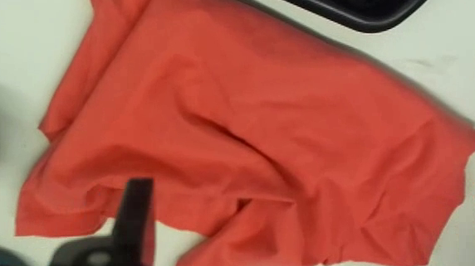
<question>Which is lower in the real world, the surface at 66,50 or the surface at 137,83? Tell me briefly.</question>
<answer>It's the surface at 66,50.</answer>
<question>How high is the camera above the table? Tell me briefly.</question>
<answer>It's 518 mm up.</answer>
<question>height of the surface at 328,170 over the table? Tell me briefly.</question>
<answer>Its height is 16 mm.</answer>
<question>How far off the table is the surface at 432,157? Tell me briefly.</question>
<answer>It's 24 mm up.</answer>
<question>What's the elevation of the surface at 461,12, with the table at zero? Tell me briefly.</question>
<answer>It's 0 mm up.</answer>
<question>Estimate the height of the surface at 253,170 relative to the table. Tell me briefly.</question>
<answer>It's 19 mm up.</answer>
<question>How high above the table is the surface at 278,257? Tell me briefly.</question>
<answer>It's 33 mm up.</answer>
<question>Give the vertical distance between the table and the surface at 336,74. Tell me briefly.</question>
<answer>Its height is 15 mm.</answer>
